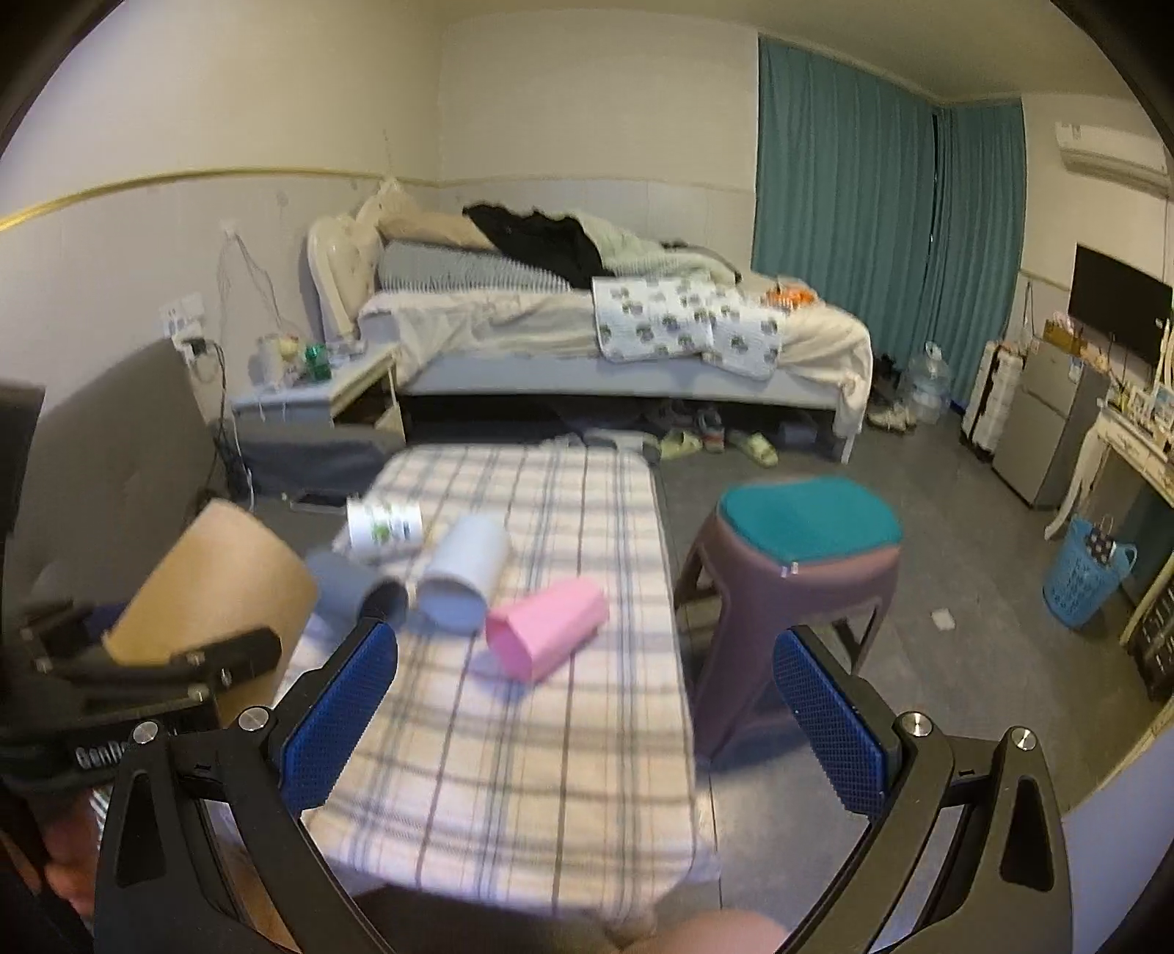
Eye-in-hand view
- In a horizontally flipped copy of this photo, which side of the grey cup at (360, 587) would the pink cup at (547, 627) be on: left or right? Return JSON.
- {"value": "left"}
- In the camera image, is it false that the pink cup at (547, 627) isn't on the grey cup at (360, 587)'s left? Return JSON.
- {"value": "no"}
